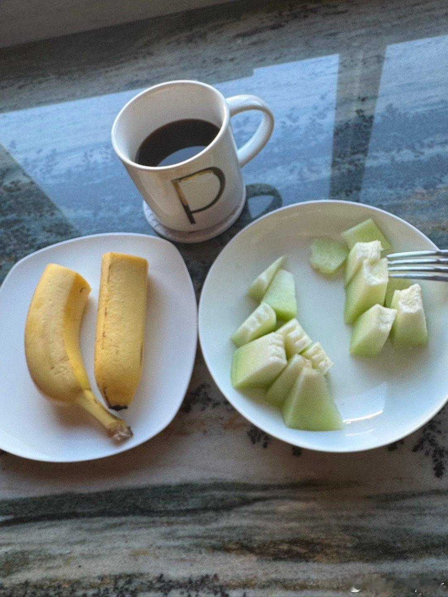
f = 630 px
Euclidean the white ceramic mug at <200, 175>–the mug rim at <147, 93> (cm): 7.6
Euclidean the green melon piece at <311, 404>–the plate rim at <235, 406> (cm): 5.2
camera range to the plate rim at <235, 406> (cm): 42.9
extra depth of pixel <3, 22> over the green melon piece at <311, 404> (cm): 19.0
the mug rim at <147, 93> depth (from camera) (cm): 45.7
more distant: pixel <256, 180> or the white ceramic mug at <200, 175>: pixel <256, 180>
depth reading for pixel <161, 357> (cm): 46.9
